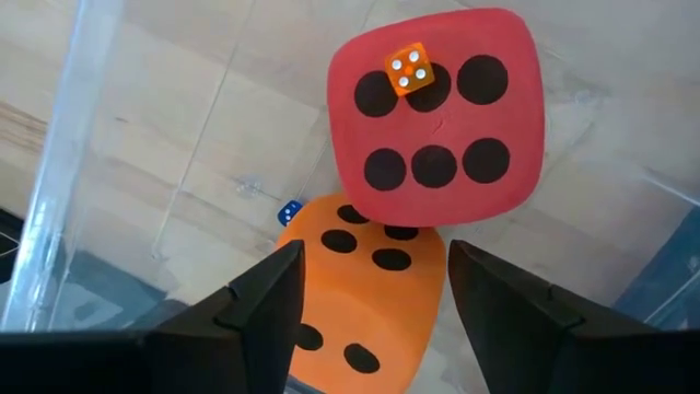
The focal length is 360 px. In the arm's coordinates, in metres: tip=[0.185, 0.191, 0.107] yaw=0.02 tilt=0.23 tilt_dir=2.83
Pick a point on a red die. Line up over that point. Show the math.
Red die: pixel (439, 147)
Spot straight below the gripper: (395, 214)
Gap right in the image ≈ 0.016 m
Gap up in the image ≈ 0.028 m
Image right, in the arm's axes = (cos(yaw), sin(yaw)) = (cos(0.02), sin(0.02)) = (1.000, 0.020)
Image up, in the arm's axes = (-sin(yaw), cos(yaw)) = (-0.020, 1.000)
Move = gap right × image right + gap up × image up = 0.016 × (1.000, 0.020) + 0.028 × (-0.020, 1.000) = (0.015, 0.028) m
Goal = tip + move = (0.185, 0.191) + (0.015, 0.028) = (0.200, 0.219) m
Length of the move = √(0.015² + 0.028²) = 0.032 m
Lined up before moving (within 0.02 m)? 0.032 ≥ 0.02, so no
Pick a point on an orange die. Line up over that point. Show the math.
Orange die: pixel (409, 70)
Spot straight below the gripper: (395, 214)
Gap right in the image ≈ 0.004 m
Gap up in the image ≈ 0.055 m
Image right, in the arm's axes = (cos(yaw), sin(yaw)) = (cos(0.02), sin(0.02)) = (1.000, 0.020)
Image up, in the arm's axes = (-sin(yaw), cos(yaw)) = (-0.020, 1.000)
Move = gap right × image right + gap up × image up = 0.004 × (1.000, 0.020) + 0.055 × (-0.020, 1.000) = (0.003, 0.055) m
Goal = tip + move = (0.185, 0.191) + (0.003, 0.055) = (0.188, 0.246) m
Length of the move = √(0.003² + 0.055²) = 0.055 m
Lined up before moving (within 0.02 m)? 0.055 ≥ 0.02, so no
